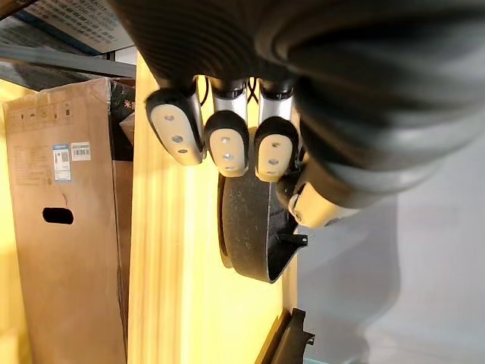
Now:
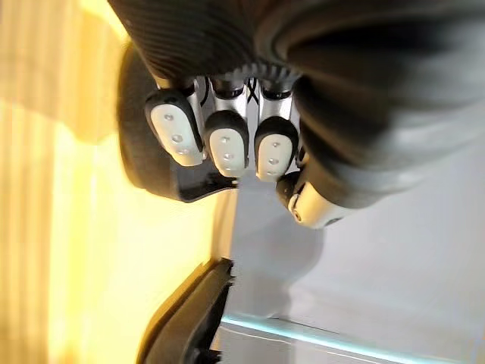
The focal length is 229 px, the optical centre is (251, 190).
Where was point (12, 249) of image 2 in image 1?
[154, 344]
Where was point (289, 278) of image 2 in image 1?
[363, 320]
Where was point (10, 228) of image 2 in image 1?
[152, 327]
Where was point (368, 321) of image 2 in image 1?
out of view
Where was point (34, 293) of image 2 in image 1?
out of view
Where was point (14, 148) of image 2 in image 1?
[154, 264]
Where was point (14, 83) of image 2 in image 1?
[151, 216]
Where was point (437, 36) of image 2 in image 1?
on the gripper
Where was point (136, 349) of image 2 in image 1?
out of view
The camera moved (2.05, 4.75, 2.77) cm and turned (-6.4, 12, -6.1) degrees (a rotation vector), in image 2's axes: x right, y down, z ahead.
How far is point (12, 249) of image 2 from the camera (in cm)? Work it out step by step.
In image 1: (154, 344)
Lens distortion: small
Without the rotation = (154, 344) rotated by (6.4, -12, 6.1) degrees = (84, 312)
Shift in x = 84 − 12 = 72 px
Pixels from centre = 84 − 251 = -167 px
Depth = (focal length × move right − pixels from centre × move ahead) ÷ shift = (229 × 2.05 − (-167) × 2.77) ÷ 72 = (469.45 − (-462.59)) ÷ 72 = 932.04 ÷ 72 = 12.9 cm
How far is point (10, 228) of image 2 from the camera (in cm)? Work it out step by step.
In image 1: (152, 327)
Lens distortion: small
Without the rotation = (152, 327) rotated by (6.4, -12, 6.1) degrees = (82, 295)
Shift in x = 82 − 10 = 72 px
Pixels from centre = 82 − 251 = -169 px
Depth = (focal length × move right − pixels from centre × move ahead) ÷ shift = (229 × 2.05 − (-169) × 2.77) ÷ 72 = (469.45 − (-468.13)) ÷ 72 = 937.58 ÷ 72 = 13.0 cm
